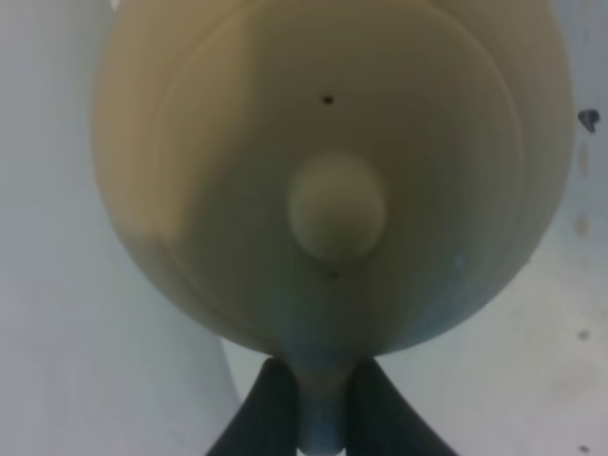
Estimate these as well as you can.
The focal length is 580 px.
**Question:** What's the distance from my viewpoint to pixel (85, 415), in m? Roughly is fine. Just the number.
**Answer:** 0.27

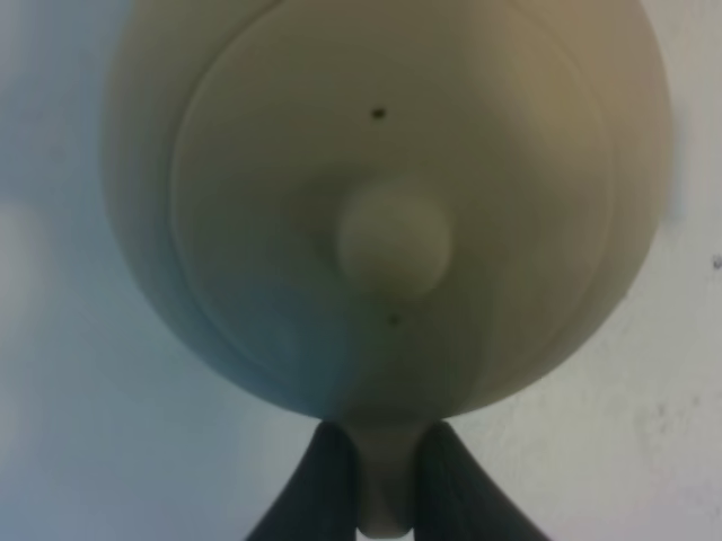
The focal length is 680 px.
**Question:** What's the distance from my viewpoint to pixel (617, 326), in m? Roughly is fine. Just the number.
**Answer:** 0.19

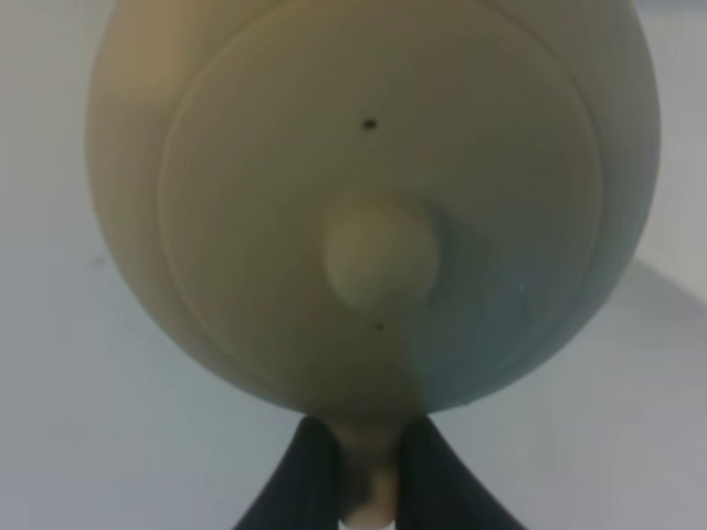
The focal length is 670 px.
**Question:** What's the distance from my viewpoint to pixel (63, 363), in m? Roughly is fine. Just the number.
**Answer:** 0.23

